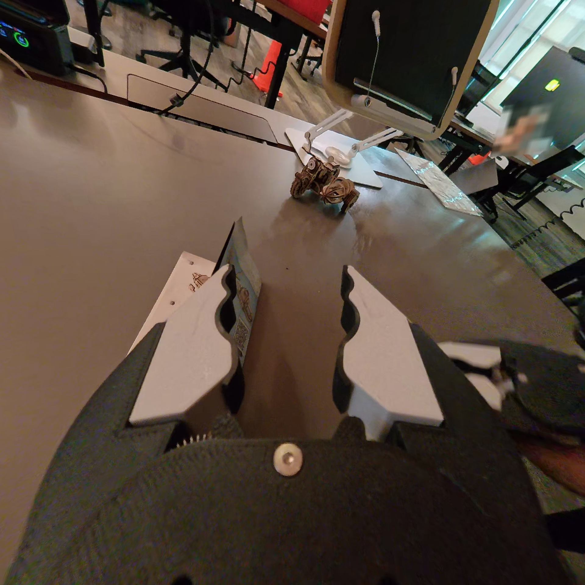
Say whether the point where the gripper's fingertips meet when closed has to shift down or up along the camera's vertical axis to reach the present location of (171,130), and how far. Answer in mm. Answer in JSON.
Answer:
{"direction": "up", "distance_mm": 235}

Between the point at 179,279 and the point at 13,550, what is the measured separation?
0.614 ft

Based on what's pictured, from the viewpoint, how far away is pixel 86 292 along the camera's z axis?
0.663ft

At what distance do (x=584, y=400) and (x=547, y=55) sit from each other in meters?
7.486

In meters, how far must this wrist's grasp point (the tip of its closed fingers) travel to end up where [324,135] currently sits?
0.610

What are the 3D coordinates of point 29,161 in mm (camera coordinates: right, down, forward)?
(-266, -132, 249)

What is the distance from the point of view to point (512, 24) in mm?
4820

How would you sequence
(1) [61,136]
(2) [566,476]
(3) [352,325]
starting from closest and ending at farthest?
(3) [352,325] < (2) [566,476] < (1) [61,136]

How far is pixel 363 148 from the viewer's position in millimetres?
585

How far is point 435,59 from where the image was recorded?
412 mm

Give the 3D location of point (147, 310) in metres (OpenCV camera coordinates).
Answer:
(-0.127, 0.016, 0.214)

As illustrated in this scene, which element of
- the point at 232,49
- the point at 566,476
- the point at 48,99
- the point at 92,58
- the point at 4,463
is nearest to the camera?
the point at 4,463

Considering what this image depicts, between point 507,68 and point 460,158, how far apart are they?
427.6 centimetres

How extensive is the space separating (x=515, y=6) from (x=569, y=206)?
13.144ft

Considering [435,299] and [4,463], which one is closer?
[4,463]

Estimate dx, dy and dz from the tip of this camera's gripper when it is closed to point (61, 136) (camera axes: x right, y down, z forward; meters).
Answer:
(-0.266, -0.165, 0.130)

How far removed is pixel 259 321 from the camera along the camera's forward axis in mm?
252

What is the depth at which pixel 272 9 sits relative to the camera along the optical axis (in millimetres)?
1248

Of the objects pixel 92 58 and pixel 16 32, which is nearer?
pixel 16 32

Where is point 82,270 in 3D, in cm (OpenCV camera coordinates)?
(-18.0, -1.9, 21.1)

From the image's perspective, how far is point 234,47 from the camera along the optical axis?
318.2 cm

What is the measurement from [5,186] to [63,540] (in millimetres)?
319

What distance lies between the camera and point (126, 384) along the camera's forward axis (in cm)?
6.9

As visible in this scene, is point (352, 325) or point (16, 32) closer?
point (352, 325)

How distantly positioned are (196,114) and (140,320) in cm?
41.0

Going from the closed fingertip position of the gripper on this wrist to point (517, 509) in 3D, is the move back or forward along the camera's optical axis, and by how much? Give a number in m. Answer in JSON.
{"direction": "back", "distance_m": 0.106}

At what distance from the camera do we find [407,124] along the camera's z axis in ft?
1.453
